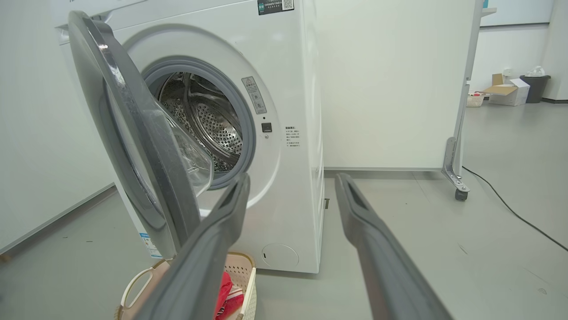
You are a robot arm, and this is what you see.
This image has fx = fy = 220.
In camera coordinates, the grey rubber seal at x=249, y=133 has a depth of 0.46 m.
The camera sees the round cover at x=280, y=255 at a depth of 0.57 m.
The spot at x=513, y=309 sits 0.43 m from the camera.
